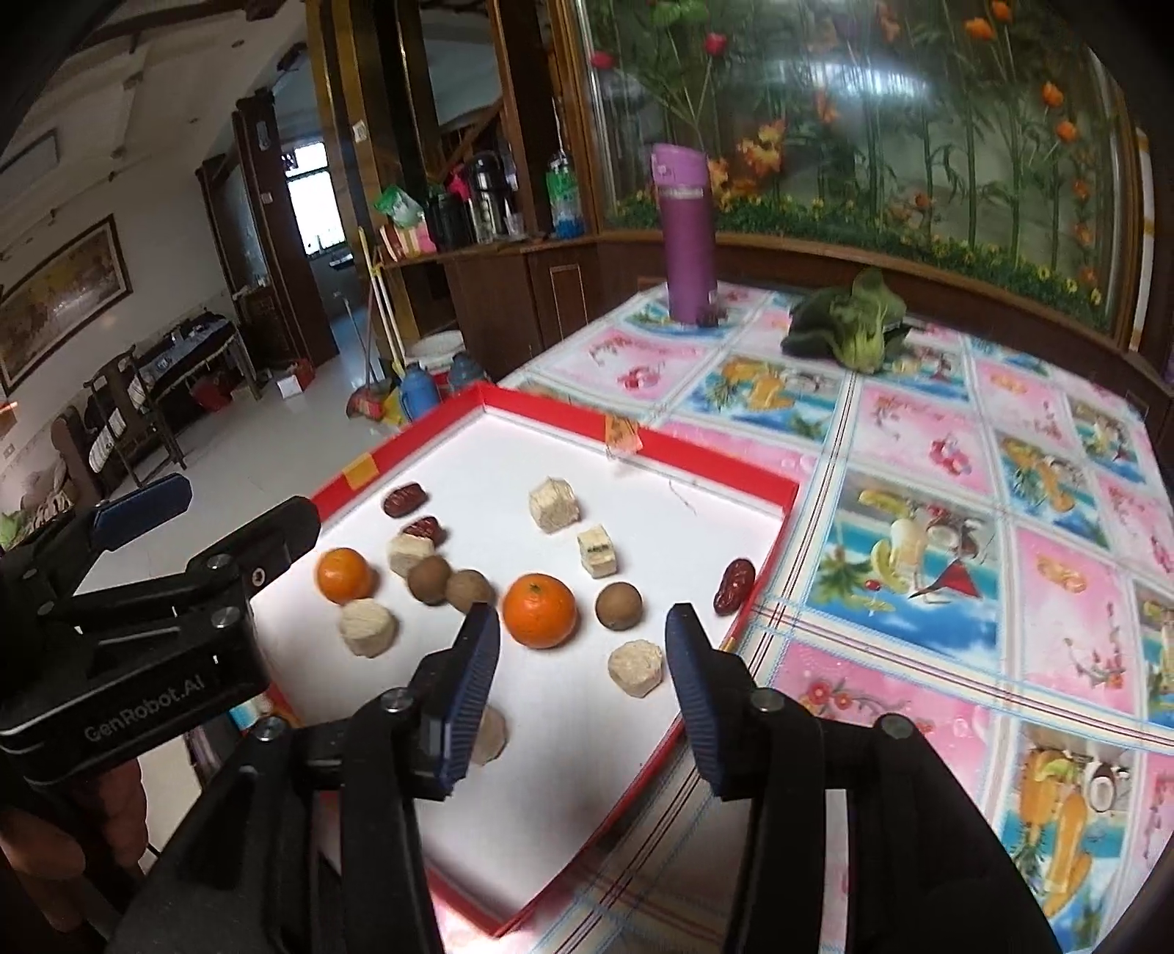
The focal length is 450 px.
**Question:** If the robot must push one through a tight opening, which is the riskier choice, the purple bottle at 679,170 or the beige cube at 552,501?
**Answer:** the purple bottle

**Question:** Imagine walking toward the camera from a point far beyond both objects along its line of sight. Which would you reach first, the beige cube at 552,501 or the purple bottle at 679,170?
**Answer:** the purple bottle

